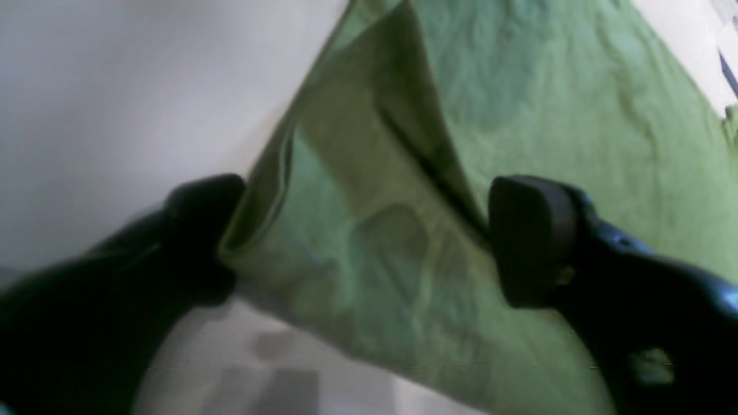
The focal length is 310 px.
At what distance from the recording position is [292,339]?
10.0 cm

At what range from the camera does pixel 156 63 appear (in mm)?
99

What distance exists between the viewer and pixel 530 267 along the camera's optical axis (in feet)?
0.240

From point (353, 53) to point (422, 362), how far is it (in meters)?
0.118

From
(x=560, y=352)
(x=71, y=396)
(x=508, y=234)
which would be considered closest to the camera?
(x=71, y=396)

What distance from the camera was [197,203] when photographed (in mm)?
70

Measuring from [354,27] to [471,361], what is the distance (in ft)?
0.454

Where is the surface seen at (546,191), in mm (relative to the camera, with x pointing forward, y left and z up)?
(69, -38, 4)

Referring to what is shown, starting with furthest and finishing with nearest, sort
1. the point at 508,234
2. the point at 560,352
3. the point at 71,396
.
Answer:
the point at 560,352 → the point at 508,234 → the point at 71,396

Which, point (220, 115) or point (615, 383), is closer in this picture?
point (615, 383)

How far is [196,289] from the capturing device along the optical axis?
0.074 metres

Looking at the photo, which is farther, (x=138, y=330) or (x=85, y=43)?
(x=85, y=43)

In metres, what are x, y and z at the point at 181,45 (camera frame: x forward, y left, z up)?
(0.103, 0.064, 0.055)

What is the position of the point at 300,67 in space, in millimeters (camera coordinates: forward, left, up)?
(118, 28, 54)

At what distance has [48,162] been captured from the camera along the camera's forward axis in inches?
3.33

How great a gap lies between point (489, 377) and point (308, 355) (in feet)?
0.221

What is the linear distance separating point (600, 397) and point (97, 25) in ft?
0.807

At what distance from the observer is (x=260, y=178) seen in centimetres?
9.5

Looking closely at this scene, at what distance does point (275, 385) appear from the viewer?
97 millimetres

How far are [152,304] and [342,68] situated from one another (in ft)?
0.323

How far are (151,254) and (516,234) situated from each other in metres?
0.081

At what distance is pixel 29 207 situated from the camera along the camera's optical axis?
0.081m

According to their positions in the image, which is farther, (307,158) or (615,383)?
(307,158)
